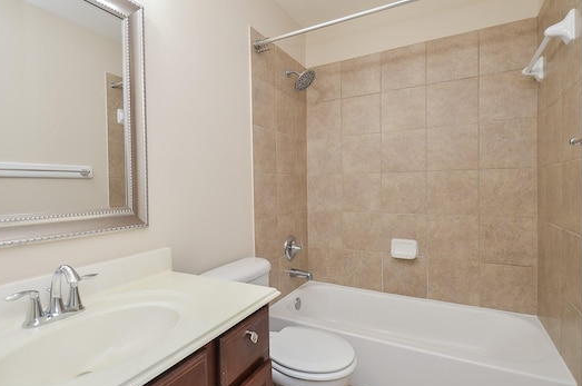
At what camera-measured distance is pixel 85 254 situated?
37.9 inches

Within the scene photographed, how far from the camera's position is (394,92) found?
7.40 ft

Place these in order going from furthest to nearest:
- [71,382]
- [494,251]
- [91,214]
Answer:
[494,251] → [91,214] → [71,382]

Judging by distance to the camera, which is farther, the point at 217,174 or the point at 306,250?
the point at 306,250

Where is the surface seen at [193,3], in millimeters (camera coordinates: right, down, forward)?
(-458, -876, 1423)

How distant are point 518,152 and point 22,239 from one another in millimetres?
2445

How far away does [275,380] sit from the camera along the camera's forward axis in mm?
1309

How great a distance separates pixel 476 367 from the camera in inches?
57.1

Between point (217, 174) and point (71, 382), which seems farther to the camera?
point (217, 174)

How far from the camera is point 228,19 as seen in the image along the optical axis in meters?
1.67

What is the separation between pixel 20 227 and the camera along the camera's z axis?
0.81 meters

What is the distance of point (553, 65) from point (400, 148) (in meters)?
0.88

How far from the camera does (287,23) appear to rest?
7.43ft

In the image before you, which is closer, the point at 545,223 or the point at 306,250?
the point at 545,223

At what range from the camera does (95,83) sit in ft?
3.41

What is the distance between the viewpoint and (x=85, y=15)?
3.31 feet

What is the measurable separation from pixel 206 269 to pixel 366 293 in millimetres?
1339

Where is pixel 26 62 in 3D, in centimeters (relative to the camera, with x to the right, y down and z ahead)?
(-77, -38, 86)

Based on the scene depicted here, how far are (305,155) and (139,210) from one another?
1602 millimetres

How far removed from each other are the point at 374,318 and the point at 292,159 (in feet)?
4.29

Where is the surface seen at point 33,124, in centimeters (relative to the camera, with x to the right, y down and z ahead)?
(-76, -20, 87)

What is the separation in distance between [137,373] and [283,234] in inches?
64.5

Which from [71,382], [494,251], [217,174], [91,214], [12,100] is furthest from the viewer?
[494,251]
